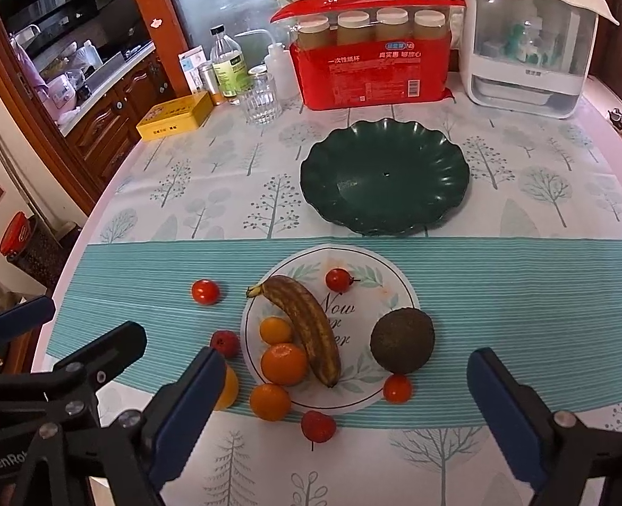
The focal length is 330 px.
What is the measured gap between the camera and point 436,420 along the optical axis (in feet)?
0.874

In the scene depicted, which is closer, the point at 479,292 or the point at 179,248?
the point at 479,292

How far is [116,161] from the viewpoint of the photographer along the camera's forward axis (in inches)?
56.89

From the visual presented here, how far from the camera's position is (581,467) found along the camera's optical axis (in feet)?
0.144

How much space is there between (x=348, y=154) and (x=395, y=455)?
0.420 m

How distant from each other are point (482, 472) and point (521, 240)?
0.286m

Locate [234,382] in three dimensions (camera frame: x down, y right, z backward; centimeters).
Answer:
(13.1, -8.0, -30.7)

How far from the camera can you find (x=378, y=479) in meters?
0.246

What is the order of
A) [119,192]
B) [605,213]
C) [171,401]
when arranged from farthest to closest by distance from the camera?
[119,192] > [605,213] > [171,401]

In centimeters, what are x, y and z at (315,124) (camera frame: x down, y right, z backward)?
(-24.4, 0.5, -58.1)

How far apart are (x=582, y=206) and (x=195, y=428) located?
1.747 ft

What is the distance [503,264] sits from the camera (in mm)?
342

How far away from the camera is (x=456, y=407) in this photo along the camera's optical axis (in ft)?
0.880

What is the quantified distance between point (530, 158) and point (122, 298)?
0.691m

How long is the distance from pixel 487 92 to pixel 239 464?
71.6 centimetres

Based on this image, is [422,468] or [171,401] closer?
[171,401]

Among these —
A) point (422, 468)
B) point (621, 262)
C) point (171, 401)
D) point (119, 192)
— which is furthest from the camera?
point (119, 192)

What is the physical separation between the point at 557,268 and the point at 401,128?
1.067ft

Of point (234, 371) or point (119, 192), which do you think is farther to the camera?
point (119, 192)

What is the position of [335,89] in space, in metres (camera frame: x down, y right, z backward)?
(-0.308, 0.040, -0.553)

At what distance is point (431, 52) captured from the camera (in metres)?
0.463

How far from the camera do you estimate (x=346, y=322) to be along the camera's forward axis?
34.8cm

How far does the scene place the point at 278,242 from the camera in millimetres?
433
